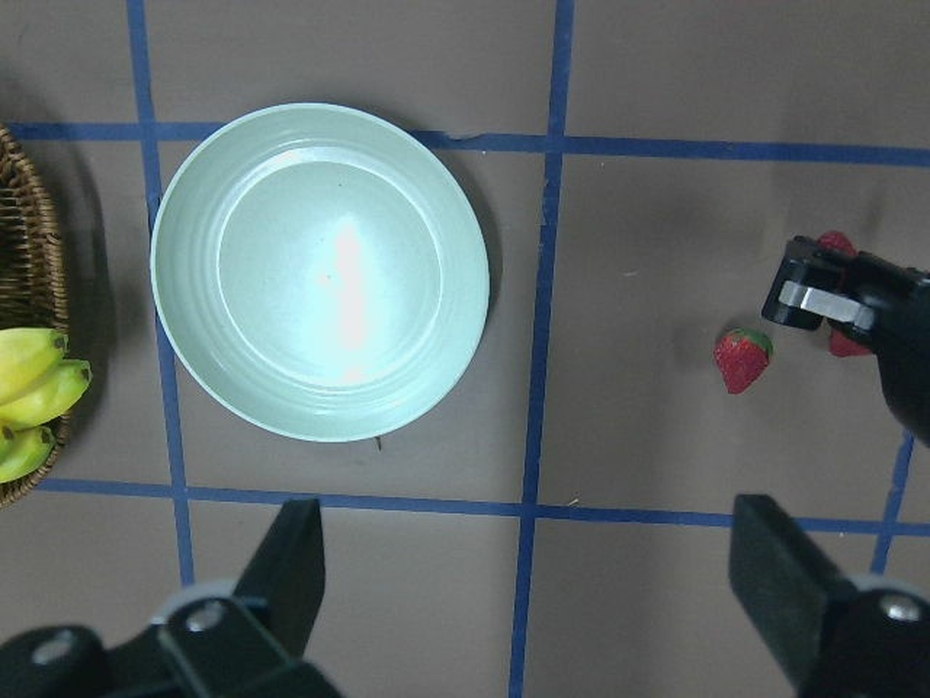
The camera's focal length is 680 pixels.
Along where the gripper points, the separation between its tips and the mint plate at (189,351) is 251mm.
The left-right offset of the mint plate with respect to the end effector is 191mm left.
